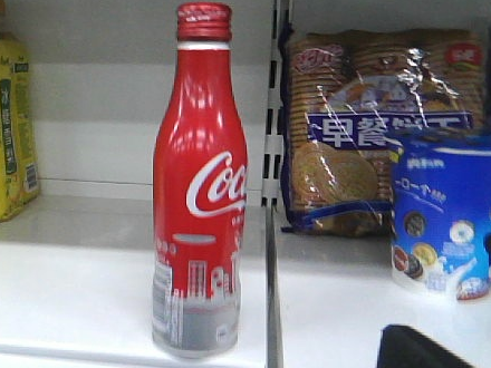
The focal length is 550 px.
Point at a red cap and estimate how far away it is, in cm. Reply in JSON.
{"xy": [204, 20], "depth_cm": 26.5}
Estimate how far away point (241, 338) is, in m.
0.328
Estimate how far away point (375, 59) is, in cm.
49.4
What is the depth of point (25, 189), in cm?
59.8
